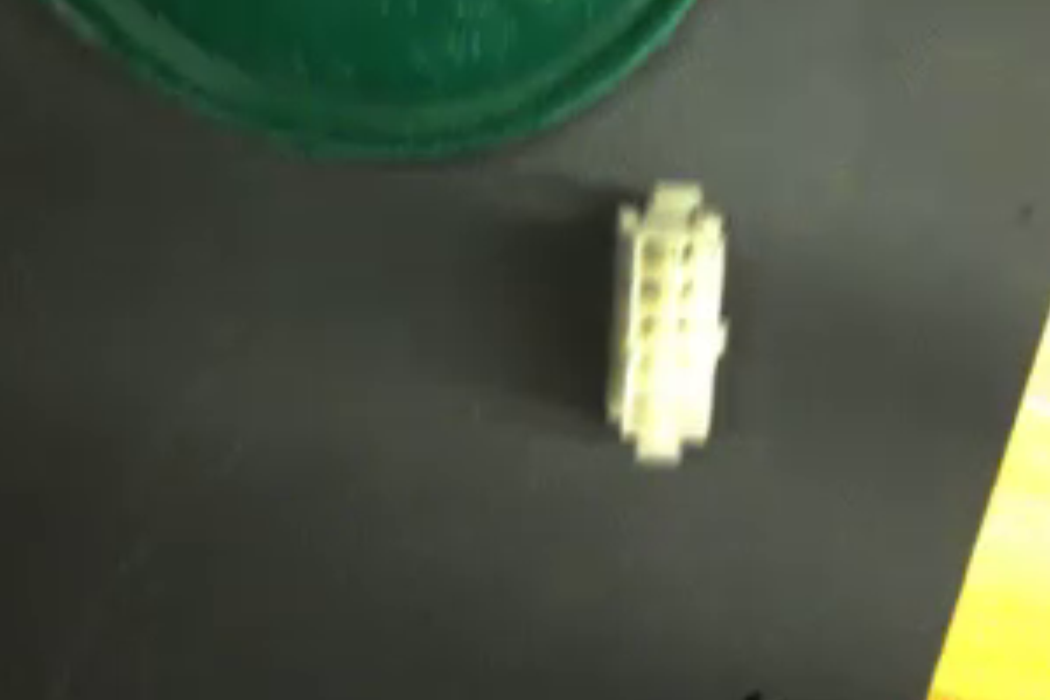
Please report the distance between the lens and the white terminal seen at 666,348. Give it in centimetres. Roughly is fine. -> 23 centimetres.
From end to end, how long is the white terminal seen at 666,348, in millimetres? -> 31 millimetres.
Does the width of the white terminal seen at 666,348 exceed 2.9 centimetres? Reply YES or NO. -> NO.
